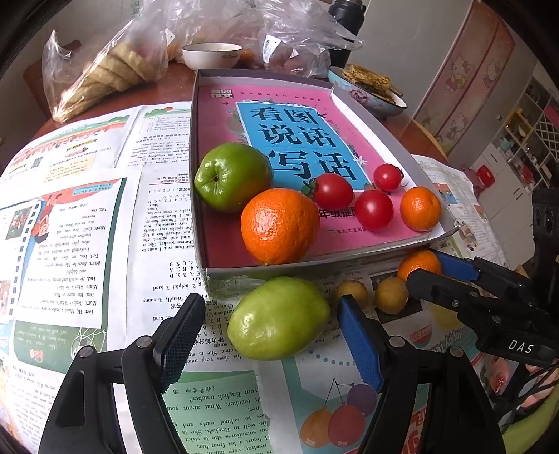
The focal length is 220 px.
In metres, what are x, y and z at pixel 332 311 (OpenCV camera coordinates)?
(0.034, 0.053, 0.131)

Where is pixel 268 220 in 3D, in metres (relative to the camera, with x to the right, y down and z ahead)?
(-0.005, -0.003, 0.105)

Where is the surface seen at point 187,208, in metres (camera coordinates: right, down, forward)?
(-0.068, -0.014, 0.154)

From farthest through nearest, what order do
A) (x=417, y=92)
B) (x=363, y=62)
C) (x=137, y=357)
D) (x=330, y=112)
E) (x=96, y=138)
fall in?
(x=417, y=92)
(x=363, y=62)
(x=330, y=112)
(x=96, y=138)
(x=137, y=357)

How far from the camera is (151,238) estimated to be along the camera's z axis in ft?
0.435

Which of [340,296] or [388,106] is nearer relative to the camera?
[340,296]

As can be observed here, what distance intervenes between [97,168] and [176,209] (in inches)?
4.37

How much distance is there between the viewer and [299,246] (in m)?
0.110

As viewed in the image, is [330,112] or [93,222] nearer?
[93,222]

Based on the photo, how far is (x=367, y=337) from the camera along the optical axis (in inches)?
2.99

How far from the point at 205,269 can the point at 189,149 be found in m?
0.088

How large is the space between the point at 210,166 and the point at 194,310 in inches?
2.96

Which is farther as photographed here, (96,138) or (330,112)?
(330,112)

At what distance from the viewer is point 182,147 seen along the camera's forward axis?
0.193 meters

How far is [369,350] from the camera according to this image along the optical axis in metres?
0.070

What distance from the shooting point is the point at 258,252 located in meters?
0.109

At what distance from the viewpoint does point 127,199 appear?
144 mm

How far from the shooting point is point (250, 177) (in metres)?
0.117

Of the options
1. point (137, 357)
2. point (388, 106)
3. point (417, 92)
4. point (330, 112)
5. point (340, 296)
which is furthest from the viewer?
point (417, 92)

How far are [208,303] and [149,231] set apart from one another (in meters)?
0.067

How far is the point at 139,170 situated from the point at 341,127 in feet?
0.806

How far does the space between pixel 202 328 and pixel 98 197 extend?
0.461 ft

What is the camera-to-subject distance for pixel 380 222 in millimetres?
152
